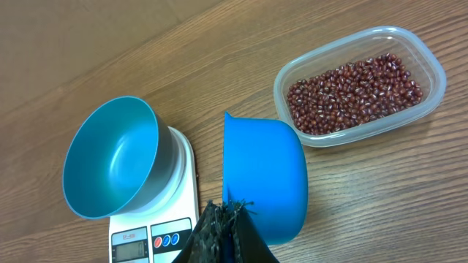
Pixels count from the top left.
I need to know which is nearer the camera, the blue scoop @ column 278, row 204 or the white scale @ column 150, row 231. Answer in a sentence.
In this photo, of the blue scoop @ column 278, row 204 and the white scale @ column 150, row 231, the one closer to the camera is the blue scoop.

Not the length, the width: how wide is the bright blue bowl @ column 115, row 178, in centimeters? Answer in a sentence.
Side to side, the width of the bright blue bowl @ column 115, row 178 is about 16.5 cm.

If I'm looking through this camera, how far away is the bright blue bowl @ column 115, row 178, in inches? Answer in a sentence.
The depth of the bright blue bowl @ column 115, row 178 is 14.7 in.

